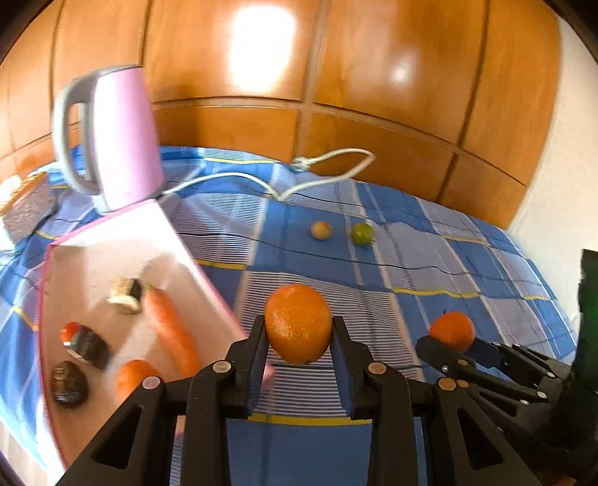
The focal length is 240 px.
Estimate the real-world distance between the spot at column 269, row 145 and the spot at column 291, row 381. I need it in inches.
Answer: 18 inches
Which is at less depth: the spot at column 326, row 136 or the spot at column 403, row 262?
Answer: the spot at column 403, row 262
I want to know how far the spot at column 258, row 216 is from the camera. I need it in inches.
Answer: 14 inches
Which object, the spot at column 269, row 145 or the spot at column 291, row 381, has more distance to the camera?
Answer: the spot at column 269, row 145
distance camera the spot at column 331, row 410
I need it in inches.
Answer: 6 inches
